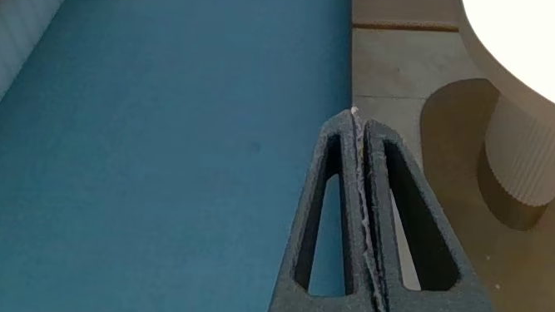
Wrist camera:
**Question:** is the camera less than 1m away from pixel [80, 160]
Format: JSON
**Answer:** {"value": true}

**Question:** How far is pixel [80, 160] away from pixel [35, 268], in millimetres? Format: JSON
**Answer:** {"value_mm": 156}

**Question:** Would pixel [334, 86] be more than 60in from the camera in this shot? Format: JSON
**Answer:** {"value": false}

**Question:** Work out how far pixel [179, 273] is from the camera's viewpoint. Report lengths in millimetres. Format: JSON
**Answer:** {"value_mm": 593}

